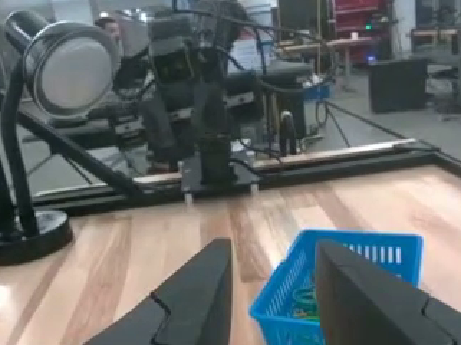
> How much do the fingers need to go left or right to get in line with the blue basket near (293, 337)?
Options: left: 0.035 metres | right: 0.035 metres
right: 0.035 metres
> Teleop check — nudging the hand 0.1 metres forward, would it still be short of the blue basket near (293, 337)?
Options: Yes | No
Yes
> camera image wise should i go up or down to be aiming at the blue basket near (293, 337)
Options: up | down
down
